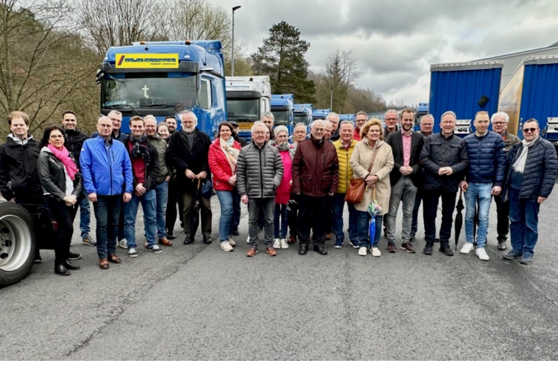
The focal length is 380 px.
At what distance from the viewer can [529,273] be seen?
462 centimetres

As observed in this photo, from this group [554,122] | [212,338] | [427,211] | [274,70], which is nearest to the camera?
[212,338]

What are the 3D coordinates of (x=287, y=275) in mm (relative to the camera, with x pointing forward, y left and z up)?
(4539, -97, -1073)

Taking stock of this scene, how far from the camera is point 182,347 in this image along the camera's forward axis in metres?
2.93

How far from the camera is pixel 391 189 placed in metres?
5.59

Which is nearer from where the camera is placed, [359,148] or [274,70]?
[359,148]

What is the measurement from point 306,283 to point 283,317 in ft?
2.94

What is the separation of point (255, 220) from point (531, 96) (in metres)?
10.0

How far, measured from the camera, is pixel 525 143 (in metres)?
5.07

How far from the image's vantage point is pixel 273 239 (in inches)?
217

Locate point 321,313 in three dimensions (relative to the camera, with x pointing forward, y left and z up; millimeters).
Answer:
(3531, -390, -1184)

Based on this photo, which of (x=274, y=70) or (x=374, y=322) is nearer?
(x=374, y=322)

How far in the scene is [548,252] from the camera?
539 cm

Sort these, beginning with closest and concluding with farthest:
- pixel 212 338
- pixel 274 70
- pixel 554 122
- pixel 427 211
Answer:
pixel 212 338, pixel 427 211, pixel 554 122, pixel 274 70

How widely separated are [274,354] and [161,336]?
95cm

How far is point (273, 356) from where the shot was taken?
2822mm

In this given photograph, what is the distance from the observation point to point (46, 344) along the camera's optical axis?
296 centimetres

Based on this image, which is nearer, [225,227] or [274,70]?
[225,227]

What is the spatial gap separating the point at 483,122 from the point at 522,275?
2.02 m

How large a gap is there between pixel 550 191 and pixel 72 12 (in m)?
13.5

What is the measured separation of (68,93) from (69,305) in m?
9.99

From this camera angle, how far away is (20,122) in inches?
179

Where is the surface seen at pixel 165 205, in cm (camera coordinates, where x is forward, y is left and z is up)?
(582, 174, -30)
